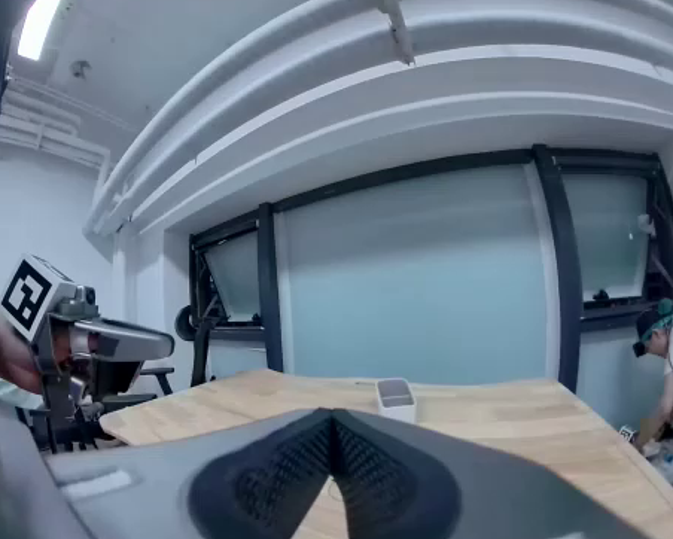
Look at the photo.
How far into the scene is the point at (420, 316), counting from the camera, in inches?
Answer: 46.0 inches.
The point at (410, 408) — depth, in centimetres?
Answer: 48.8 centimetres.
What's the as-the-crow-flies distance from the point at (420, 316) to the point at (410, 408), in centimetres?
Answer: 74.1 centimetres.
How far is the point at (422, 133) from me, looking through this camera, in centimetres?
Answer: 97.0 centimetres.
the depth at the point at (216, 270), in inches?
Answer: 78.6 inches.
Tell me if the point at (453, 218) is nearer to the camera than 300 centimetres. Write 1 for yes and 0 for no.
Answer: 1
